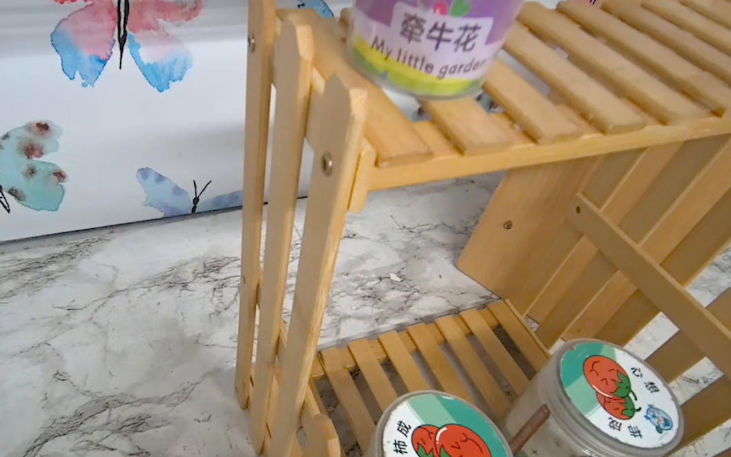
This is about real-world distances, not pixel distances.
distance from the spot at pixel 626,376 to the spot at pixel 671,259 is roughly 8.5 cm
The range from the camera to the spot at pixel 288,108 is 17.5 cm.
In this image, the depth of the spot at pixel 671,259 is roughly 36.9 cm.
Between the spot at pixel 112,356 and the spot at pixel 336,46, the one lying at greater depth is the spot at pixel 112,356.
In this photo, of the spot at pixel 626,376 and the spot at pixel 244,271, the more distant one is the spot at pixel 626,376.
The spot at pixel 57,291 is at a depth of 39.5 cm.
